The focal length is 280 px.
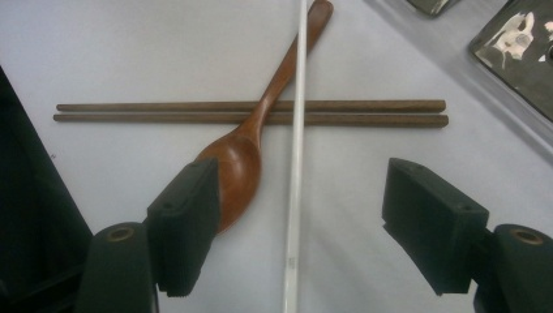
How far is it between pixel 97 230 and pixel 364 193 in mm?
160

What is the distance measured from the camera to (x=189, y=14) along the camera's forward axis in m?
0.209

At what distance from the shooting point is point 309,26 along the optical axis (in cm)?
20.0

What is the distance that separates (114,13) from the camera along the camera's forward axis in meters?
0.211

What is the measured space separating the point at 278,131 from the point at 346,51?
0.250 ft

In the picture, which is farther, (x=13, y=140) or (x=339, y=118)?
(x=13, y=140)

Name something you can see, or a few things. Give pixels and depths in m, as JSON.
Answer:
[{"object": "wooden spoon", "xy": [238, 162], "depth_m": 0.157}]

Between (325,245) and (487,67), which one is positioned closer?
(325,245)

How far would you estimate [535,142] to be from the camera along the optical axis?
17.7 cm

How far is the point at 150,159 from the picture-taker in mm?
177

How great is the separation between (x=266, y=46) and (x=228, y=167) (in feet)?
0.318

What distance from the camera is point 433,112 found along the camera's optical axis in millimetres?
184

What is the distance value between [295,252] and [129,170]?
0.113m

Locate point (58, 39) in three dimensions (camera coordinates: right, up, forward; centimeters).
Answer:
(-15.8, 8.5, 20.4)

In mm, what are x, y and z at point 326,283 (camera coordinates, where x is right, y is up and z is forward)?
(28, -70, 156)

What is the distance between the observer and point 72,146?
0.181 m

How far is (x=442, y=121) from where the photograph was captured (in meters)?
0.175

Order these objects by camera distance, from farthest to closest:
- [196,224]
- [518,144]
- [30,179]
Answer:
[30,179] → [518,144] → [196,224]
